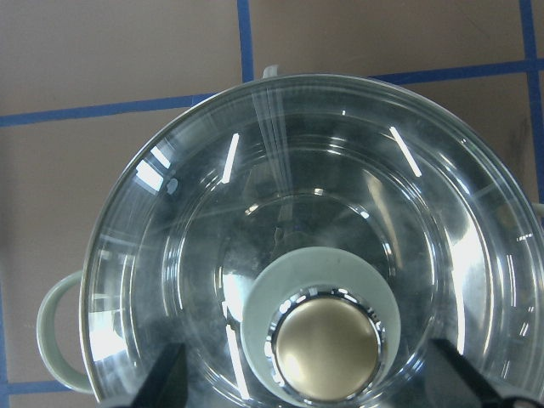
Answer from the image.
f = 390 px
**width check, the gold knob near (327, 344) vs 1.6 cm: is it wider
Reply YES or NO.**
YES

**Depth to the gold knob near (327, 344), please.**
Around 14.0 cm

